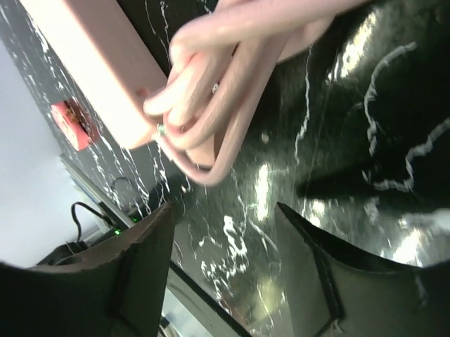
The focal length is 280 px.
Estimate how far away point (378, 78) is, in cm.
9.0
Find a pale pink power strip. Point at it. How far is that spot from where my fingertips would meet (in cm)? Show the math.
Where the fingertips would meet: pixel (224, 207), depth ≈ 14.9 cm
Pale pink power strip: pixel (91, 34), depth ≈ 14.2 cm
Forward = object depth − fingertip depth = 14.2 − 14.9 = -0.7 cm
Right of the fingertips ≈ -6.9 cm
Down from the fingertips ≈ -9.1 cm
Total distance = √(forward² + right² + down²) = √((-0.7)² + (-6.9)² + (-9.1)²) = 11.4 cm
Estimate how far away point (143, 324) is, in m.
0.093
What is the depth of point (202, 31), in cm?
8.4
